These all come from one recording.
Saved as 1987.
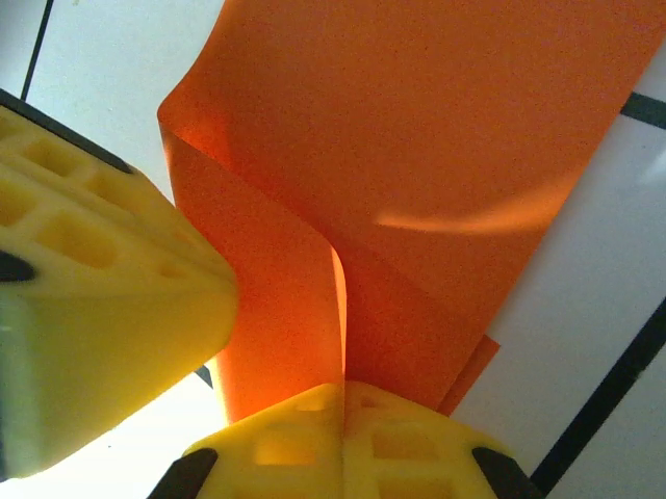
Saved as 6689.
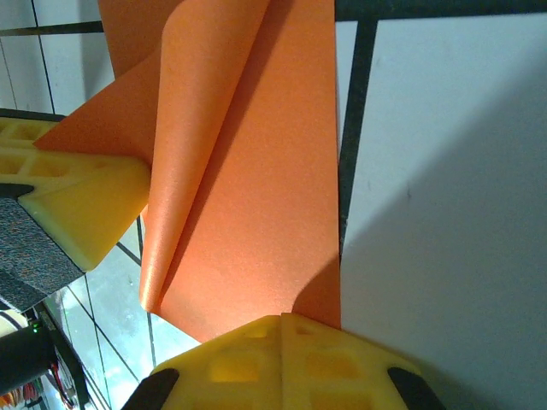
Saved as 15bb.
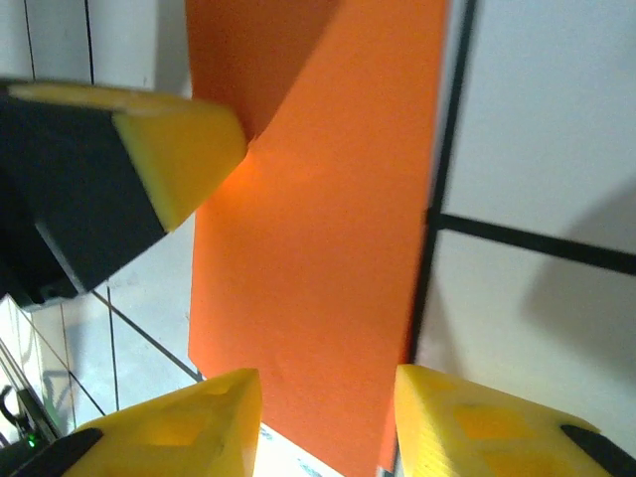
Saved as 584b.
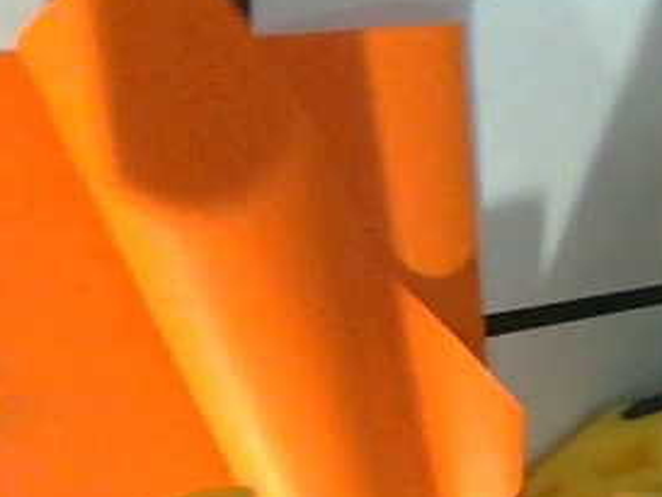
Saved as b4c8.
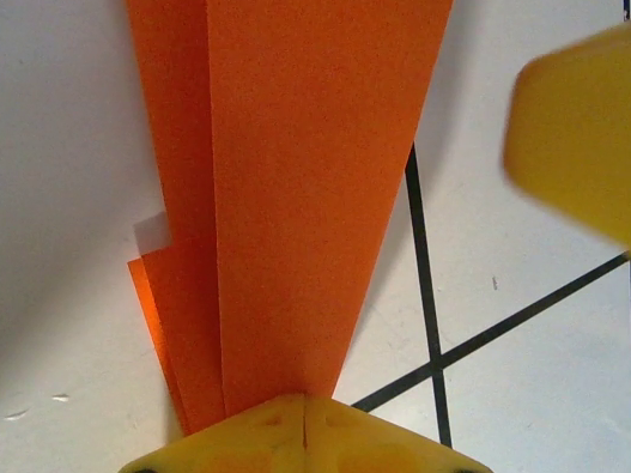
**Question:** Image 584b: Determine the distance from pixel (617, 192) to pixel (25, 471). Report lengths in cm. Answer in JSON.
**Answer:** {"value_cm": 11.3}

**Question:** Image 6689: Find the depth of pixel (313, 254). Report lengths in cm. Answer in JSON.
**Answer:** {"value_cm": 8.0}

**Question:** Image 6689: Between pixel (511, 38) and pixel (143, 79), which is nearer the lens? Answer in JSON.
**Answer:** {"value": "pixel (511, 38)"}

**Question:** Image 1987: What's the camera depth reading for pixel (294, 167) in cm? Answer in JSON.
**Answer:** {"value_cm": 9.8}

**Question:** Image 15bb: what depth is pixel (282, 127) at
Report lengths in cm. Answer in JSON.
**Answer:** {"value_cm": 12.1}

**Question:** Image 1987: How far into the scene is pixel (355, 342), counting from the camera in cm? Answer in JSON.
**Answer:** {"value_cm": 9.1}

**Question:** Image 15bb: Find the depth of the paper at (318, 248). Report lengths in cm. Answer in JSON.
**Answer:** {"value_cm": 12.0}

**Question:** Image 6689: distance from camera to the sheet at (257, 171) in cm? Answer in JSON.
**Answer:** {"value_cm": 8.5}

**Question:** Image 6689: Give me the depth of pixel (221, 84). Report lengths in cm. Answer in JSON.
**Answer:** {"value_cm": 7.4}

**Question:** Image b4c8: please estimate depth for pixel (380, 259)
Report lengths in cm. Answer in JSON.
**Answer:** {"value_cm": 10.4}

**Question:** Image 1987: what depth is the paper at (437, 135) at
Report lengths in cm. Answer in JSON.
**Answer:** {"value_cm": 8.4}

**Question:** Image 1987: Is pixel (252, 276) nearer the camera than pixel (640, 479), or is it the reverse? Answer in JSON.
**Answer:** {"value": "pixel (640, 479)"}

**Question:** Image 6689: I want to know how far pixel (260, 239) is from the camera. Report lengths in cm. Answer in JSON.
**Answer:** {"value_cm": 9.1}

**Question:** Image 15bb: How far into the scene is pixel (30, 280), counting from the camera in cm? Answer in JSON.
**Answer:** {"value_cm": 11.9}

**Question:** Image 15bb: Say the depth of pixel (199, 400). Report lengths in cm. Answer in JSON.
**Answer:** {"value_cm": 7.4}

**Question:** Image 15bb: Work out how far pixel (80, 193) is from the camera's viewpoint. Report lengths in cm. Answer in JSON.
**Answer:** {"value_cm": 10.4}

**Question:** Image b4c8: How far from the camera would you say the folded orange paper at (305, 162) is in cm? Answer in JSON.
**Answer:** {"value_cm": 8.1}

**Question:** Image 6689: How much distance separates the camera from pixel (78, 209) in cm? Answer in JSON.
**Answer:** {"value_cm": 10.3}

